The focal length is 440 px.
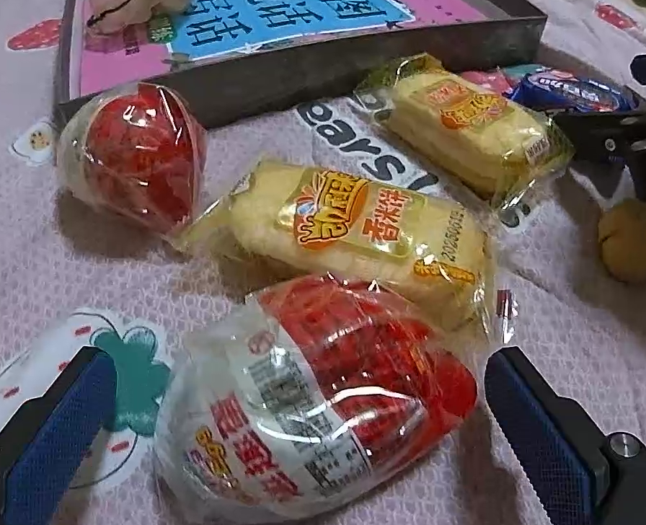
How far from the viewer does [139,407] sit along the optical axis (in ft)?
0.38

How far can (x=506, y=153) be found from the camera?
0.507 feet

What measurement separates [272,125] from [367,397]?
6.14 inches

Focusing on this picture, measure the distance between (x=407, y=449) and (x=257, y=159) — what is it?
5.54 inches

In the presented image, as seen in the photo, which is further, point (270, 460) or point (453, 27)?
point (453, 27)

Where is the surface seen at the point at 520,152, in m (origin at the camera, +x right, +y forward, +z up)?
(0.076, 0.155, 0.040)

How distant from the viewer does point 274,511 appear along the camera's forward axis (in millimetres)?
83

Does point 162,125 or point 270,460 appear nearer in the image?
point 270,460

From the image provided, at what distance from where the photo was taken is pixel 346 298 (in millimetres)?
96

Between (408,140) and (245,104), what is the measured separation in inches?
3.15

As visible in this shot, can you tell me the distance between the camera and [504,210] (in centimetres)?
16.9

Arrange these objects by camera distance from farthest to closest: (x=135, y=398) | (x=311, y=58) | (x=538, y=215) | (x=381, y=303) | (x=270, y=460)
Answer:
1. (x=311, y=58)
2. (x=538, y=215)
3. (x=135, y=398)
4. (x=381, y=303)
5. (x=270, y=460)

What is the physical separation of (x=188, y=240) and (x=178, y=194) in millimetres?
17

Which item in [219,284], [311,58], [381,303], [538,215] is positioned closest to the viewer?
[381,303]

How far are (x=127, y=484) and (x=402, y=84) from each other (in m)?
0.19

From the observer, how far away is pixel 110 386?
10.9 centimetres

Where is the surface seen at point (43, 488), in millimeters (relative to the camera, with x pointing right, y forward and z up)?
(-54, 67, -46)

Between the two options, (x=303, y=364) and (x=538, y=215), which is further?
(x=538, y=215)

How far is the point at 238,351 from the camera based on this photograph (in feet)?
0.29

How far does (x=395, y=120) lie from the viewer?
0.636 feet

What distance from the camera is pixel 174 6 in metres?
0.25

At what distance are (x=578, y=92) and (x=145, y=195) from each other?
0.675ft

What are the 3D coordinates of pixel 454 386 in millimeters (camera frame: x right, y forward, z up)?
(30, 96, -29)
